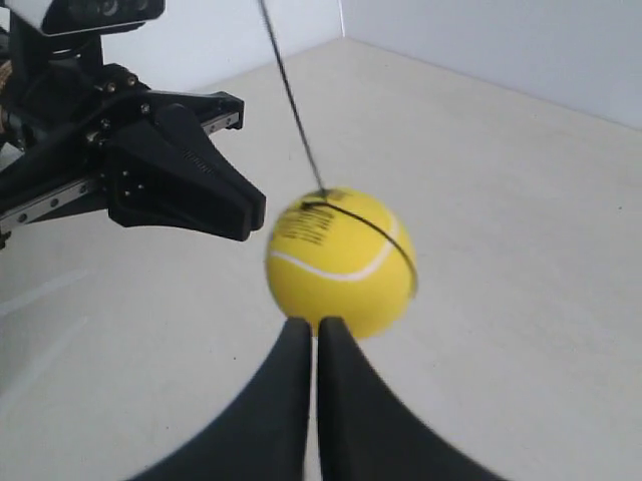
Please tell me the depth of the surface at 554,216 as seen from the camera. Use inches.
~19.0 in

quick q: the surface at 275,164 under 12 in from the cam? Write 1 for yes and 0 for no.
0

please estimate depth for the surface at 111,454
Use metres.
~0.352 m

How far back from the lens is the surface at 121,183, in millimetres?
~235 mm

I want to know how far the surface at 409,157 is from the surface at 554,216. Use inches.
~7.4 in

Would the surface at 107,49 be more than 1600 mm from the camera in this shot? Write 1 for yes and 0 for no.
0

